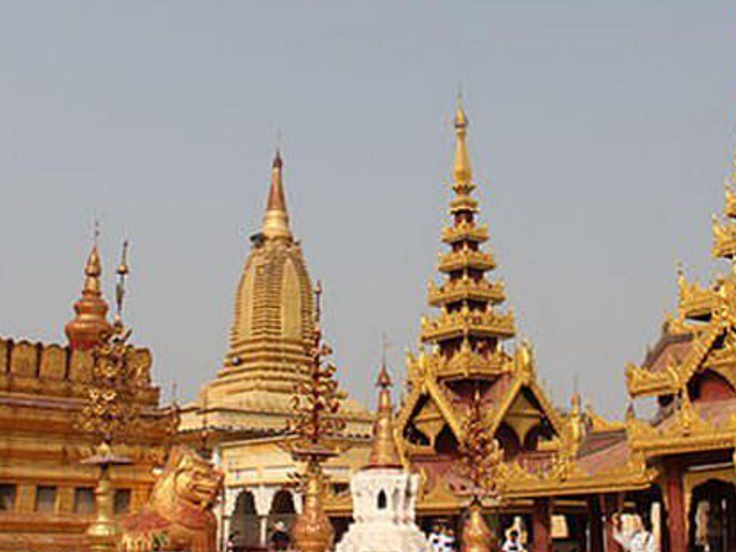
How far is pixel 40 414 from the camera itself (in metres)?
28.6

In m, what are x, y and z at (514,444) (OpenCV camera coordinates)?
(4.86, 5.60, 36.97)

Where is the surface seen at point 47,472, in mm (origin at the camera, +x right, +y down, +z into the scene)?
(-8151, 5013, 28558)

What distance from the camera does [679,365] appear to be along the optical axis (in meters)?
29.1

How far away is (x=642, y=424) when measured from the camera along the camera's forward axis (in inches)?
1085

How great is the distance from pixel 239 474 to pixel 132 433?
794 inches

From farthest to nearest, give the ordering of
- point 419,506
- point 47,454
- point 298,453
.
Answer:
point 419,506, point 47,454, point 298,453

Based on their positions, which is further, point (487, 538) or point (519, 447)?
point (519, 447)

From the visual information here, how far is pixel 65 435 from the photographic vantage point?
1149 inches

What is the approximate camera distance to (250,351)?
2442 inches

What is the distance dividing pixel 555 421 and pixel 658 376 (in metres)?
8.02

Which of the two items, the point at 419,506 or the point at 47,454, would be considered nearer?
the point at 47,454

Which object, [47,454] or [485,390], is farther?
[485,390]

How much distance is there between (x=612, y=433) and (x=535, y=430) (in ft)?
19.3

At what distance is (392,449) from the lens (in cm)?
2191

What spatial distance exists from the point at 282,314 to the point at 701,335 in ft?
119

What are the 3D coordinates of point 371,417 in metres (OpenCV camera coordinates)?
(0.20, 7.55, 59.40)

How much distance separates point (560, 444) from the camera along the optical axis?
101 feet

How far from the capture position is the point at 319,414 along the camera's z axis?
60.6ft

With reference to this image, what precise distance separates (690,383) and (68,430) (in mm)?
16382

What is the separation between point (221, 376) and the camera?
63.0 m

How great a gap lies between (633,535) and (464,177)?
26.8 m

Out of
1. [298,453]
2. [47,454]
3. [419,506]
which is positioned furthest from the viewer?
[419,506]
